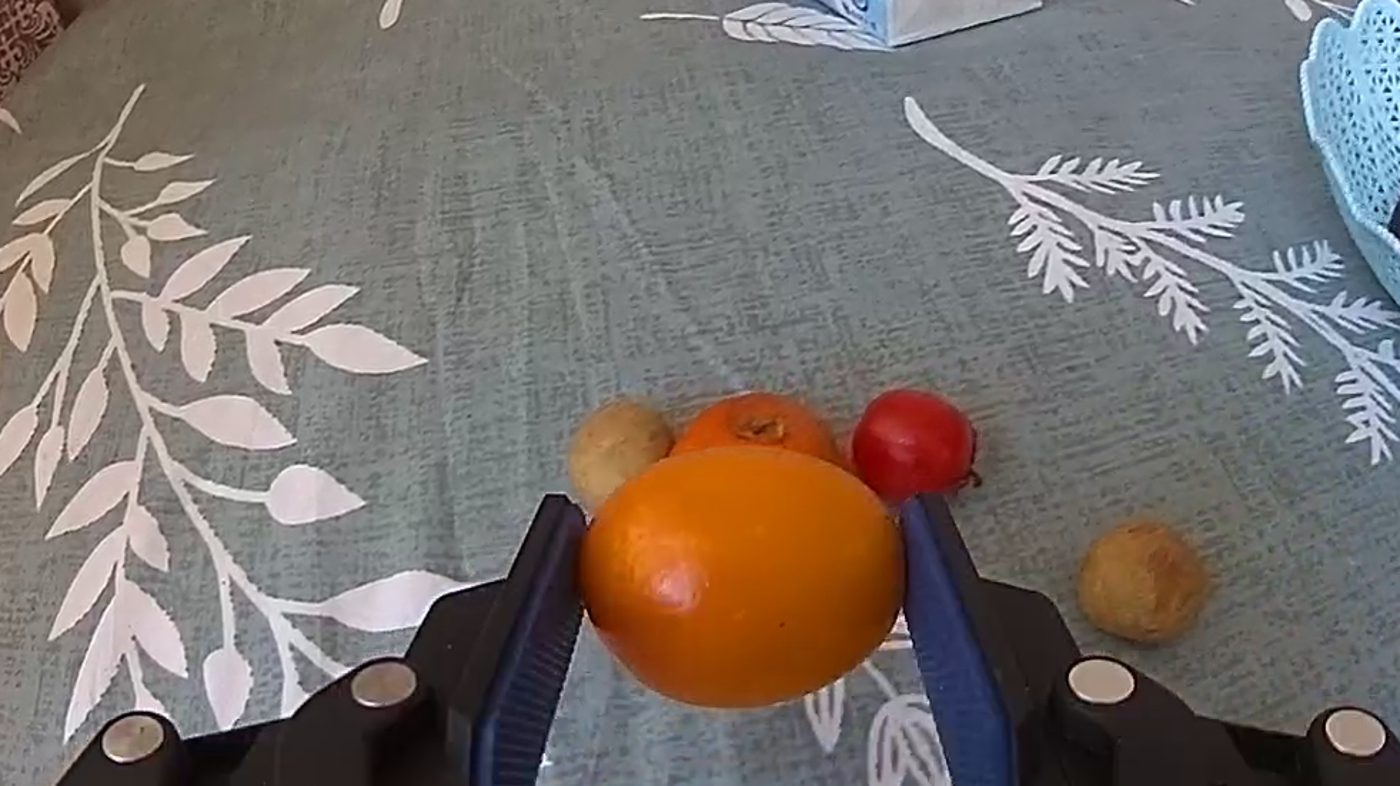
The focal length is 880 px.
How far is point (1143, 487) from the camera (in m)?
0.198
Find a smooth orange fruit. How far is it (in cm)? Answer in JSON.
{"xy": [738, 575], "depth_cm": 10.2}
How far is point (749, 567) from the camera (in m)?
0.102
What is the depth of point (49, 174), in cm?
30.6
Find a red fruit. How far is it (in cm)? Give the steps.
Location: (912, 441)
Opposite edges: (851, 445), (975, 445)
Size in pixels = 975 - 851 = 124 px
Physical size ~ 2.8 cm
Depth = focal length * physical size / size in pixels = 880 * 2.8 / 124 = 19.9 cm
